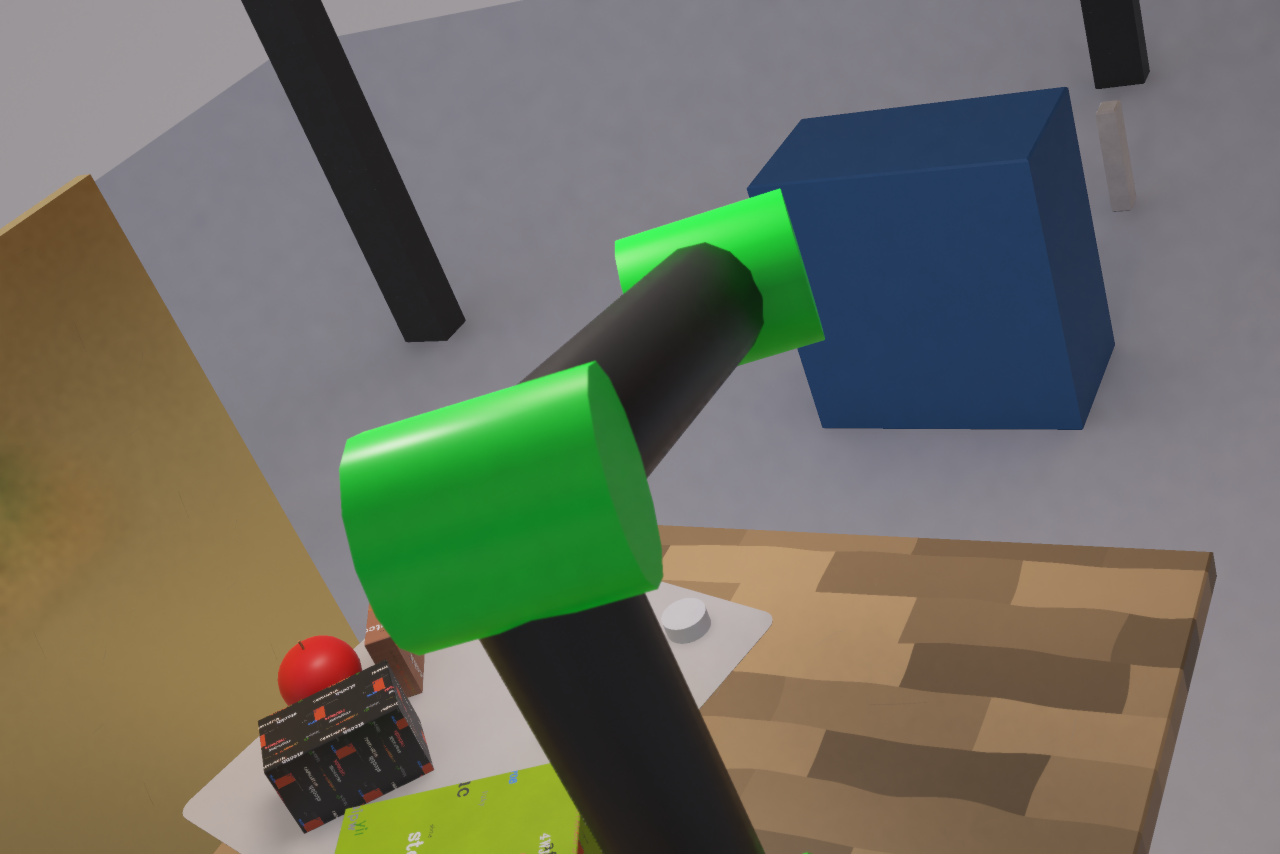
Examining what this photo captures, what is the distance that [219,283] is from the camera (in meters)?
4.569

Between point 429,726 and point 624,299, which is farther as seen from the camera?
point 429,726

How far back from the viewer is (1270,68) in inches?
134.23

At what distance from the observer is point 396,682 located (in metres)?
1.237

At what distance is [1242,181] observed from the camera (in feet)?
9.919

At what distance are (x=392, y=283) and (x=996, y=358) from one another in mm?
1689

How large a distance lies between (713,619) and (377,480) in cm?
71.6

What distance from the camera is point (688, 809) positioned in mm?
694

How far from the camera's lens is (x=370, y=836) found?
1079 millimetres

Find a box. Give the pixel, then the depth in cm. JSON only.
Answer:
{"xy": [343, 746], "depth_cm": 117.7}

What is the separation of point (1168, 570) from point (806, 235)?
1.458m

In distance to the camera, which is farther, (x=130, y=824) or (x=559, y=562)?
(x=130, y=824)

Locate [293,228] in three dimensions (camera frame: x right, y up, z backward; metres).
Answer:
(-1.150, 0.659, -4.775)

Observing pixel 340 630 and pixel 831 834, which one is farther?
pixel 340 630

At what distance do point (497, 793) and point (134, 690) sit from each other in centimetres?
63.3

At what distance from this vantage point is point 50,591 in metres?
1.448

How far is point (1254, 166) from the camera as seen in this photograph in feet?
10.033

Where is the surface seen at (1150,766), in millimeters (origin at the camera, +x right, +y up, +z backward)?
(348, -232, -981)
